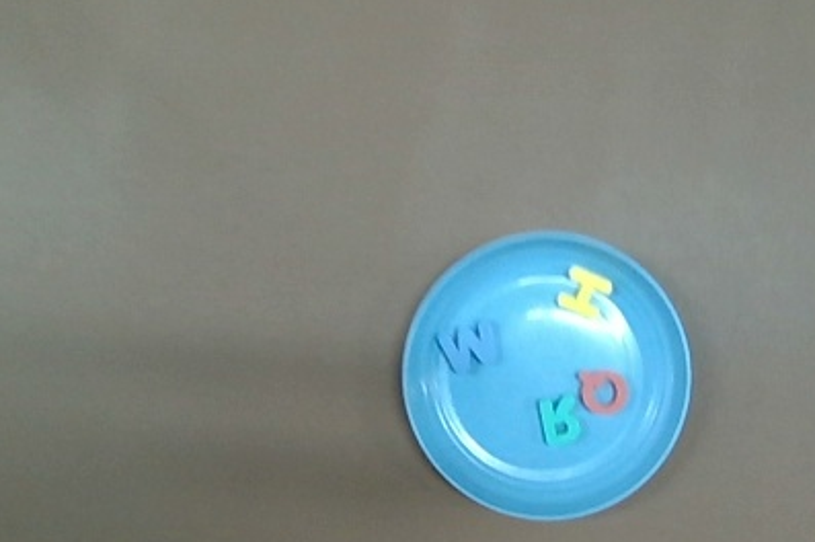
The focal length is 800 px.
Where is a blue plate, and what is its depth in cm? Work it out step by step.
Pixel: (547, 358)
Endpoints: (403, 375), (690, 375)
Size in pixels = 690 − 403 = 287 px
True size ≈ 19.7 cm
Distance from the camera = focal length × true size / size in pixels = 800 × 19.7 / 287 = 54.9 cm
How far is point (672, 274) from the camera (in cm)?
56.4
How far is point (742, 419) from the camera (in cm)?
56.7
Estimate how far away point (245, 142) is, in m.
0.56
